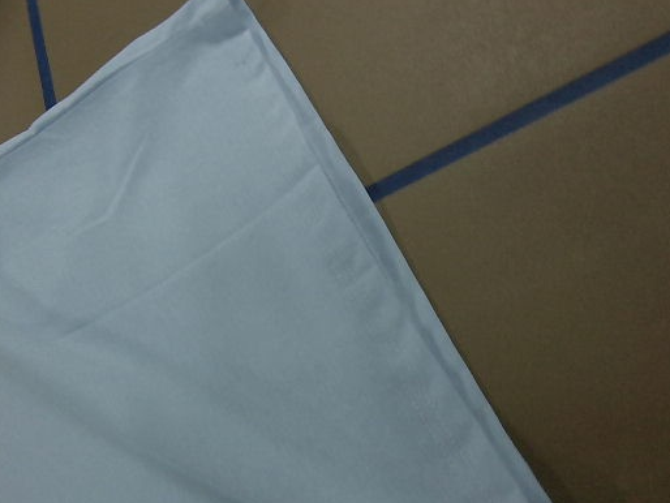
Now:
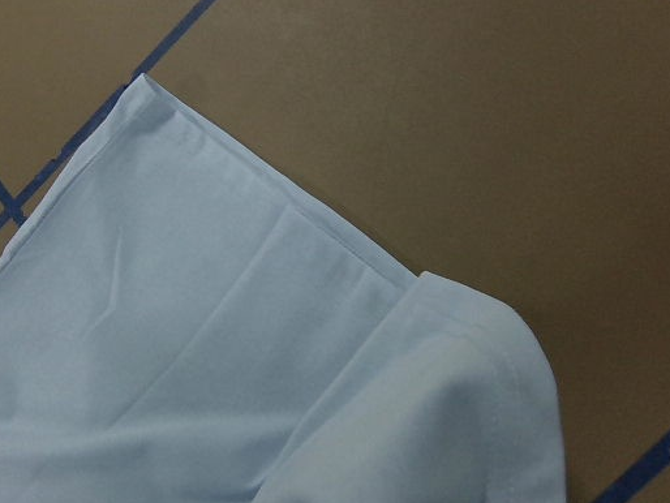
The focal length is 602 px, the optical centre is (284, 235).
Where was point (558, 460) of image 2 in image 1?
out of view
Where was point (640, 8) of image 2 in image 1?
out of view
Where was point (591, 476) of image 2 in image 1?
out of view
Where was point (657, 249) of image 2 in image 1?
out of view
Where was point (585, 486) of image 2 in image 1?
out of view
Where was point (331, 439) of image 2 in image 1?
out of view
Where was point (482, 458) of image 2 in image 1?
out of view
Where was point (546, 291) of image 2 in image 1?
out of view
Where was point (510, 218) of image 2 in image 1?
out of view
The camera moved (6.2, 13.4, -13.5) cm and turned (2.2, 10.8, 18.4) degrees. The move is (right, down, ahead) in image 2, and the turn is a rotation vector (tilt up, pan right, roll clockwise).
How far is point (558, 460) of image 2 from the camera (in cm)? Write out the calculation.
In image 1: out of view, so can't triangulate
Depth by eye ≈ 28.8 cm
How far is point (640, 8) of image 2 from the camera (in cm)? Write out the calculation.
In image 1: out of view, so can't triangulate
Depth by eye ≈ 34.6 cm
